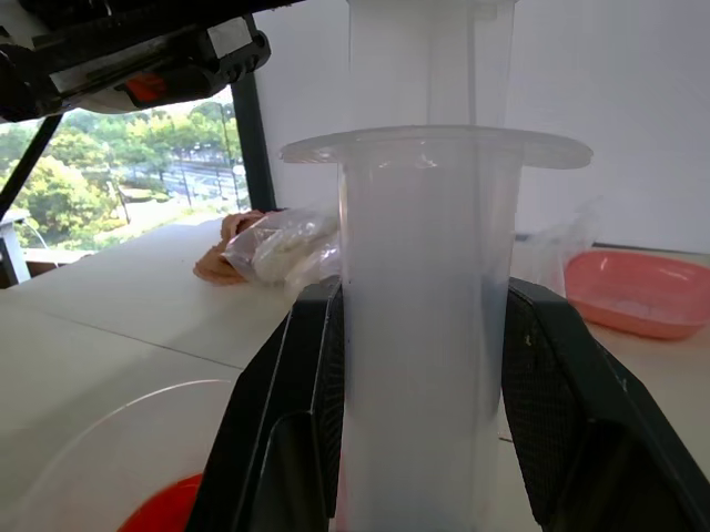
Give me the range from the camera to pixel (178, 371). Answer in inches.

15.0

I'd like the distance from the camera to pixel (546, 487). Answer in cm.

6.5

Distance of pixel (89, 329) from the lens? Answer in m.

0.475

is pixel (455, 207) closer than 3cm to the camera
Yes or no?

no

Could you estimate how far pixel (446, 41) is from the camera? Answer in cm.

8.4

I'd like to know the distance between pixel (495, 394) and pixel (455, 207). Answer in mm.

40

